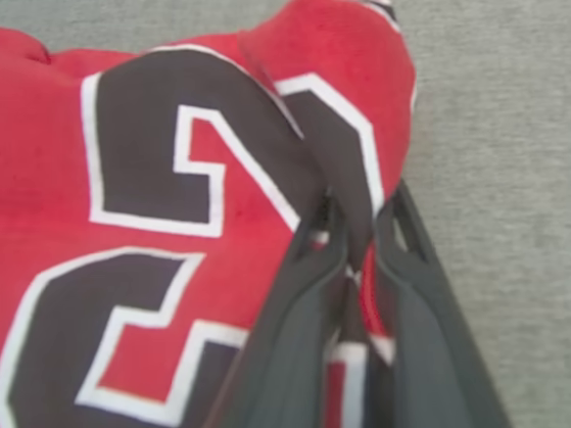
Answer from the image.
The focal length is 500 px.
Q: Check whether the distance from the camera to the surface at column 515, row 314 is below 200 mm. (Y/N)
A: Y
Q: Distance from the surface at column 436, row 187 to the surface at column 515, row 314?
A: That's roughly 37 mm.
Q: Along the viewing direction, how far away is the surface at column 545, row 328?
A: I'd estimate 111 mm.
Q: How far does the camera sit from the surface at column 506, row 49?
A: Close to 139 mm.
